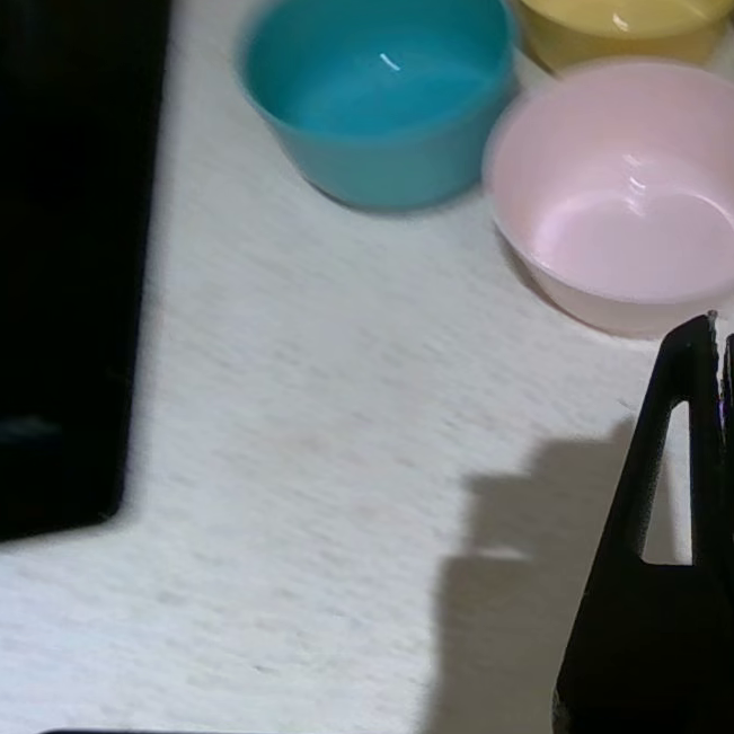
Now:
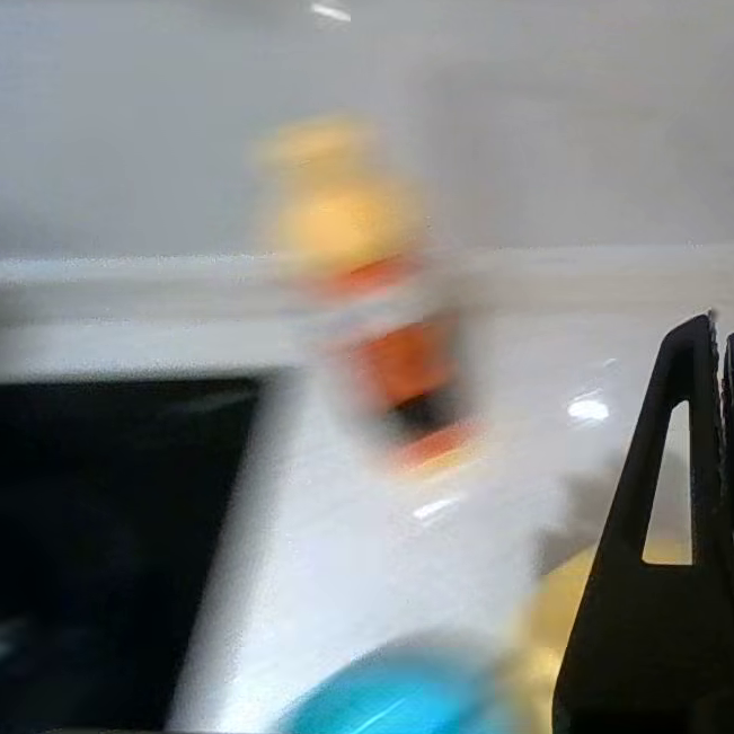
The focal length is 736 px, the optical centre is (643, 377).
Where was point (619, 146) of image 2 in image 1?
out of view
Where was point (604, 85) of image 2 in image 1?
out of view
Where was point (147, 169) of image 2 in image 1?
out of view
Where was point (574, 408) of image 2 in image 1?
out of view
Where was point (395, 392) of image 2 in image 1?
out of view
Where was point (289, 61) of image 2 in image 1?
out of view
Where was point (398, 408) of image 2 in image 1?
out of view
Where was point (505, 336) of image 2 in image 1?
out of view
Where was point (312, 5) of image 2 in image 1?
out of view
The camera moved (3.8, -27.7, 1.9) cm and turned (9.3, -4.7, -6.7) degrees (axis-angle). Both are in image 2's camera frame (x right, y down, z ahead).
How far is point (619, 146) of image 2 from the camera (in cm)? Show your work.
In image 1: out of view, so can't triangulate
Depth by eye: about 45.4 cm
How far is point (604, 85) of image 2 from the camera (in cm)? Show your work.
In image 1: out of view, so can't triangulate
Depth by eye: about 41.8 cm
